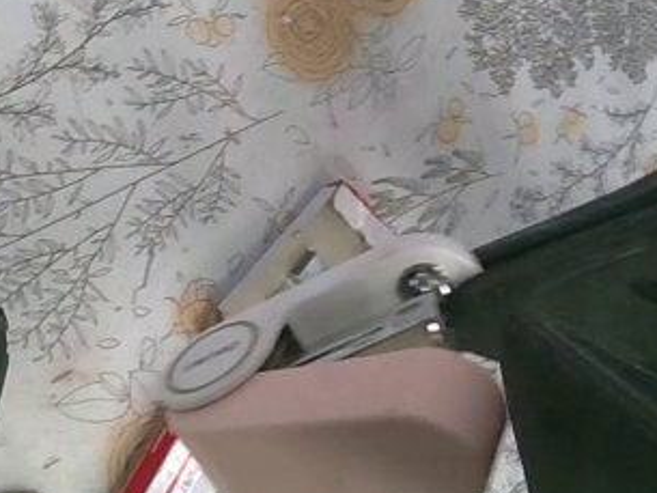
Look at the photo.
Question: I want the one farther from the camera, point [410, 457] or point [608, 403]. Tell me briefly.
Answer: Given point [410, 457] and point [608, 403], the farther one from the lens is point [410, 457].

Question: Check which of point [294, 468] and point [132, 252] is farther from the camera. Tell me briefly.
Answer: When point [294, 468] and point [132, 252] are compared by camera distance, the farther is point [132, 252].

Question: Find the real distance, not the image one, between point [561, 184] and point [337, 54]. Tell me briefly.
Answer: Between point [561, 184] and point [337, 54], the distance is 5.3 inches.

Question: Could you check if point [561, 184] is closer to the camera than 20 inches?
Answer: yes

Question: Give me the range from the camera to point [87, 268]. Tell me briefly.
Answer: Measured from the camera, point [87, 268] is 10.8 inches away.

Question: Is point [337, 54] less than 30 inches away from where the picture was taken?
Answer: yes

Question: Checking: how far is point [87, 268] from point [608, 403]? Tell me briefly.
Answer: Measured in 3D, the distance from point [87, 268] to point [608, 403] is 8.0 inches.

Question: Please estimate how far point [132, 252] lies from point [410, 457]. Tell me briefly.
Answer: The actual distance between point [132, 252] and point [410, 457] is close to 6.7 inches.

